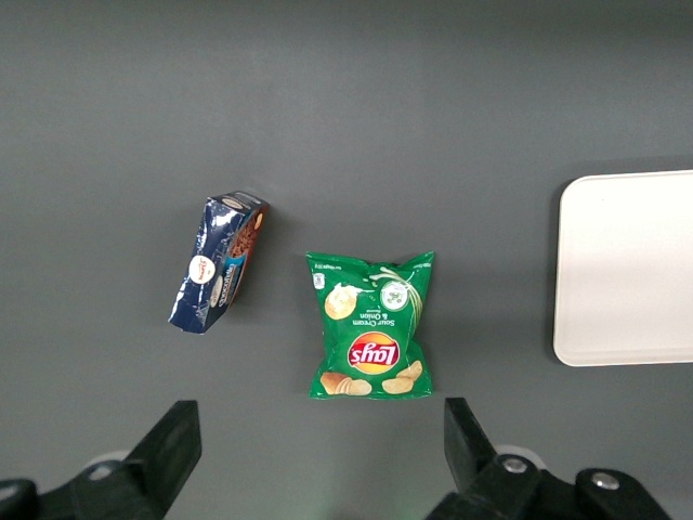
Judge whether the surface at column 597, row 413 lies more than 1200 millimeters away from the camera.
no
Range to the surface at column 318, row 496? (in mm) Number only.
638
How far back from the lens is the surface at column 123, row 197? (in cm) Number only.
54.0
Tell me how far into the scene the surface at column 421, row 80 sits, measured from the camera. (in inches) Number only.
20.1
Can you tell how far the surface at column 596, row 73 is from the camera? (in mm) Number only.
509
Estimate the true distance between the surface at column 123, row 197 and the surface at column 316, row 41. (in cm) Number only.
31.3
